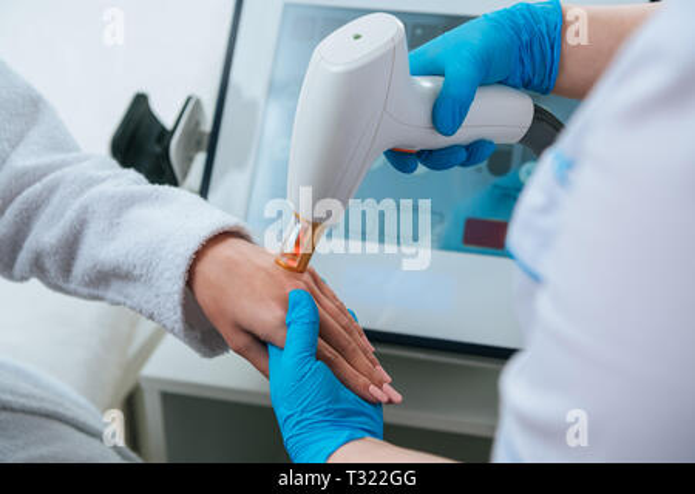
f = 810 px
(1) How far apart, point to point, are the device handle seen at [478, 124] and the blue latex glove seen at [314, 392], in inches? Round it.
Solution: The device handle seen at [478, 124] and the blue latex glove seen at [314, 392] sit about 11 inches from each other.
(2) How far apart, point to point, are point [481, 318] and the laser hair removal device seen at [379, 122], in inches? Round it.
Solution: Point [481, 318] and the laser hair removal device seen at [379, 122] sit about 14 inches from each other.
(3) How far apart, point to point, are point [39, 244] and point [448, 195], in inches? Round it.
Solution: Point [39, 244] and point [448, 195] sit about 18 inches from each other.
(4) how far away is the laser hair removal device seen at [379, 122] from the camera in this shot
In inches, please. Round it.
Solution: From where the picture was taken, the laser hair removal device seen at [379, 122] is about 26 inches away.
